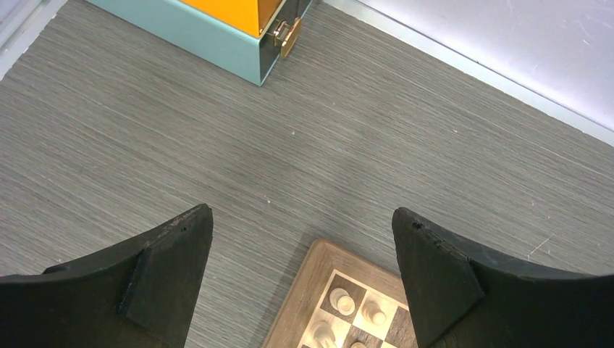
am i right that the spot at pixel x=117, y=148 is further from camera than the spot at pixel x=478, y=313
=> Yes.
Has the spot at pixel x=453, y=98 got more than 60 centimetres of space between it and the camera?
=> No.
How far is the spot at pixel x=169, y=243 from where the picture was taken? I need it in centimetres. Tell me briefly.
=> The distance between the lens and the spot at pixel x=169, y=243 is 10.2 centimetres.
